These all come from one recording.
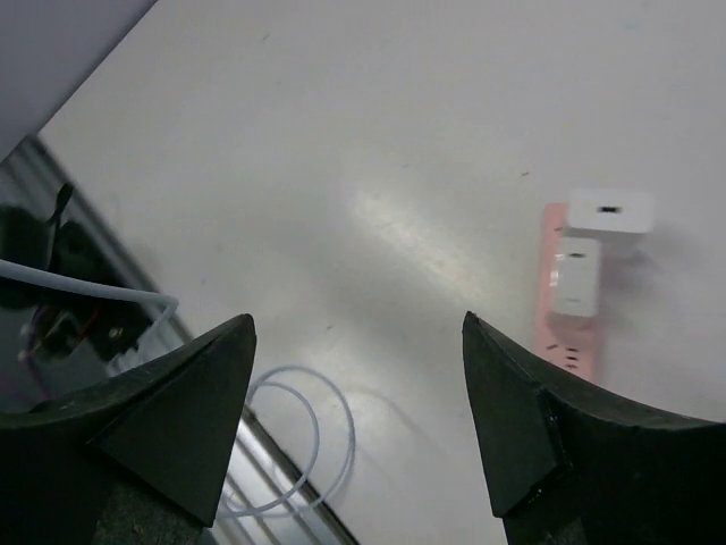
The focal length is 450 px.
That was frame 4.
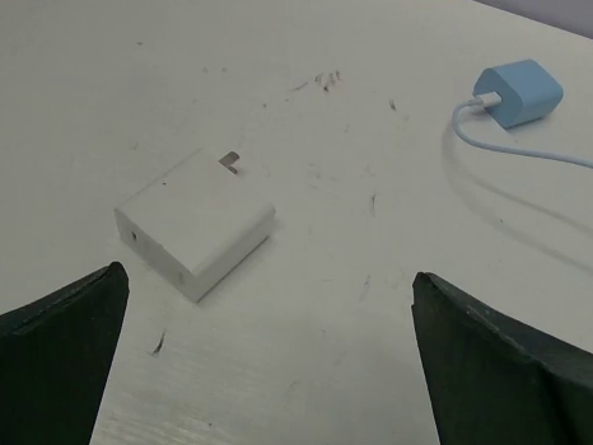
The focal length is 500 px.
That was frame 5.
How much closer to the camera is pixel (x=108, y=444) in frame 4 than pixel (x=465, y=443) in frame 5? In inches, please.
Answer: 1.4 inches
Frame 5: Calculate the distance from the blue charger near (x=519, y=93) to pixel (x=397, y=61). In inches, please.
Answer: 3.5 inches
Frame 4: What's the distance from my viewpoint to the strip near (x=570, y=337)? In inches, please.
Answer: 13.5 inches
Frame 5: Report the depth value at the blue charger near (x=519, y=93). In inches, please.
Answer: 13.2 inches
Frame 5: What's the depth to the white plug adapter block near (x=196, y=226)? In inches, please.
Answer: 9.1 inches
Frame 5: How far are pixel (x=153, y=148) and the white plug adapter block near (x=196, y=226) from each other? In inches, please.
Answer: 3.2 inches
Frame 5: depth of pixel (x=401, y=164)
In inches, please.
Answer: 12.4 inches
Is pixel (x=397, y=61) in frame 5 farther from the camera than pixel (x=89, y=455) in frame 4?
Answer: Yep
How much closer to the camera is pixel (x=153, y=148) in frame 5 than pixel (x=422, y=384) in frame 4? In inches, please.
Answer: 4.2 inches
